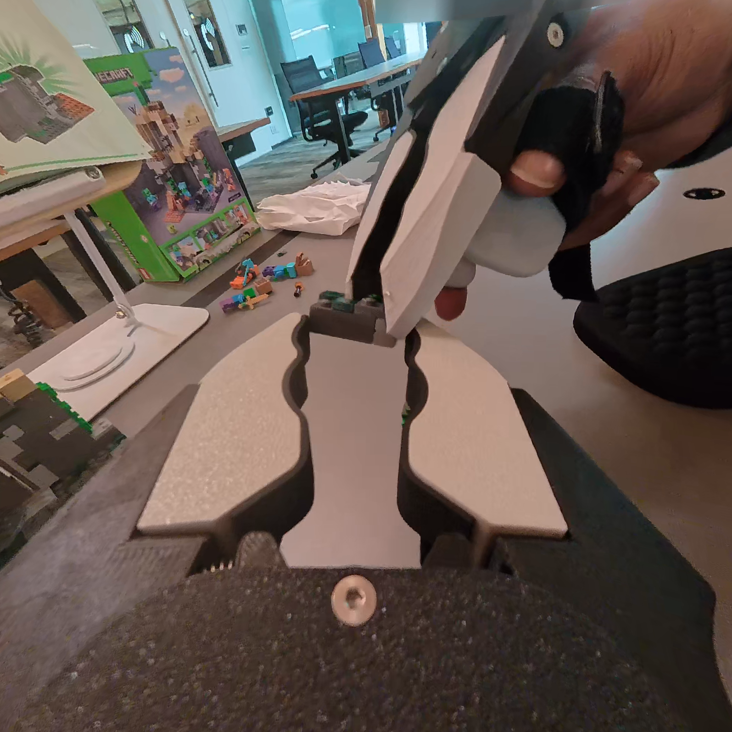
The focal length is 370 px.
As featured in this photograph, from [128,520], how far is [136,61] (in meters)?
0.616

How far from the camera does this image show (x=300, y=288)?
1.432 feet

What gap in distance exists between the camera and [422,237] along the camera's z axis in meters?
0.107

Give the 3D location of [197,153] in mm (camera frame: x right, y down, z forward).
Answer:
(-251, -319, 528)

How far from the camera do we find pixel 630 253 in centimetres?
35.0

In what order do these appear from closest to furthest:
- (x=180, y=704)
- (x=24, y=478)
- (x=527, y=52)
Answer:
(x=180, y=704)
(x=527, y=52)
(x=24, y=478)

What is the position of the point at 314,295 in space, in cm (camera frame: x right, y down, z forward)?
(-6.0, -8.3, 42.1)

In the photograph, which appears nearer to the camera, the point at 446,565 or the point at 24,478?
the point at 446,565

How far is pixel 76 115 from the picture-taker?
13.16 inches

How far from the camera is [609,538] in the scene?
0.208ft

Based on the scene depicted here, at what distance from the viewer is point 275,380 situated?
9.4 cm

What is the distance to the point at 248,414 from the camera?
3.29 inches

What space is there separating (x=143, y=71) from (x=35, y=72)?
6.89 inches

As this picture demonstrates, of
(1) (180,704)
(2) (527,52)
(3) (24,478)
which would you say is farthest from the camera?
(3) (24,478)

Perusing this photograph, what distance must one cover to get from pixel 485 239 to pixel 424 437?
72 millimetres

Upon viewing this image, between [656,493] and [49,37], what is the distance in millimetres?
611

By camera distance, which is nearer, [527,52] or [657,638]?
[657,638]

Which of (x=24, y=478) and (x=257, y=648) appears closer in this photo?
(x=257, y=648)

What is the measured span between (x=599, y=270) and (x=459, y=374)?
322 mm

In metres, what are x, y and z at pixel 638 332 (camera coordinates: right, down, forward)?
(0.182, -0.024, 0.249)

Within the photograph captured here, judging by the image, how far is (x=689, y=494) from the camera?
189 mm

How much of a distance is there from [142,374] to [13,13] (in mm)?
349

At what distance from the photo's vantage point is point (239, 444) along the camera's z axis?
0.077 meters
